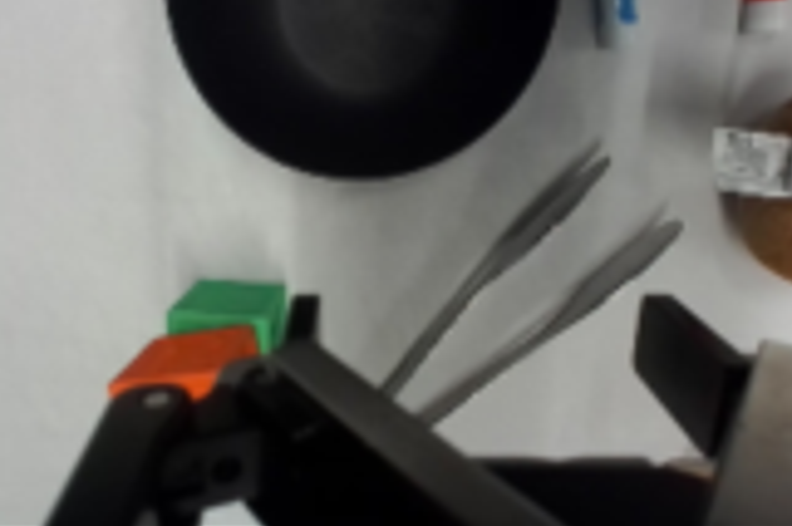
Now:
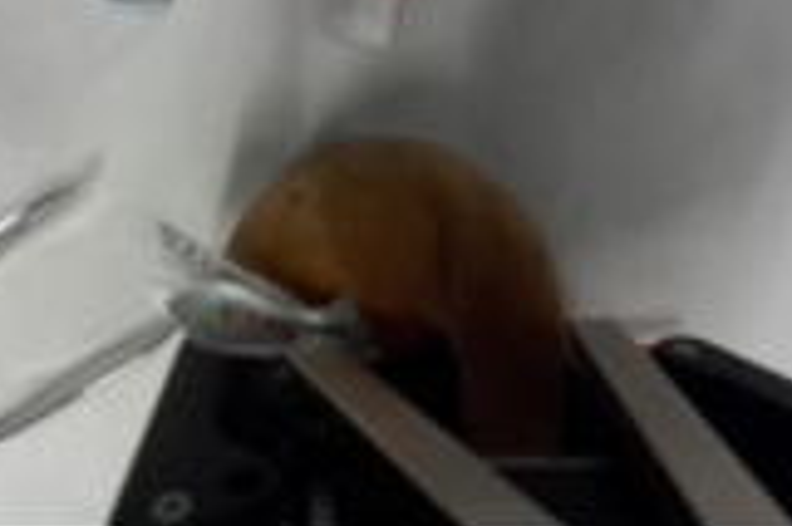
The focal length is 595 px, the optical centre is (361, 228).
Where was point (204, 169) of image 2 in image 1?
[673, 129]
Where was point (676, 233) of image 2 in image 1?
out of view
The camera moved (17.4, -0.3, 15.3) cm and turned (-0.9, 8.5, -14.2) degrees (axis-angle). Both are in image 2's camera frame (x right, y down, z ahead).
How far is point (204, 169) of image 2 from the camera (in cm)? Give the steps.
In image 1: (673, 129)
Lens distortion: small
Corrected for the turn = (673, 129) rotated by (0.9, -8.5, 14.2) degrees = (584, 190)
Parallax in x = 584 - 204 = 380 px
Pixels from centre = 584 - 361 = 223 px
Depth = (focal length * move right - pixels from centre * move ahead) / parallax = (595 * 17.4 - 223 * 15.3) / 380 = (10353 - 3411.9) / 380 = 6941.1 / 380 = 18.3 cm
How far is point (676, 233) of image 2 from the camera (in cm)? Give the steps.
In image 1: out of view, so can't triangulate
Depth by eye: about 18.6 cm
